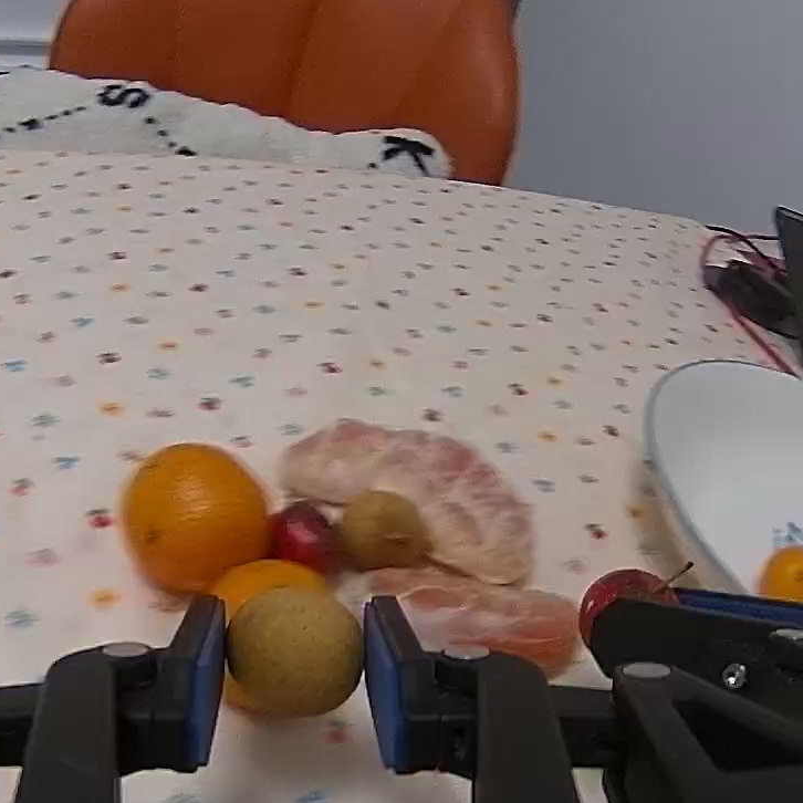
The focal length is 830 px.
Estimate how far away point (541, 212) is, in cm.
56.1
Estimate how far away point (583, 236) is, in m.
0.54
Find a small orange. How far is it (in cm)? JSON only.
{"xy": [194, 508], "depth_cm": 21.4}
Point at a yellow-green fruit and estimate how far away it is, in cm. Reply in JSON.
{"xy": [292, 642], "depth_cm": 14.1}
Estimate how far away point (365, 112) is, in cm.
80.0
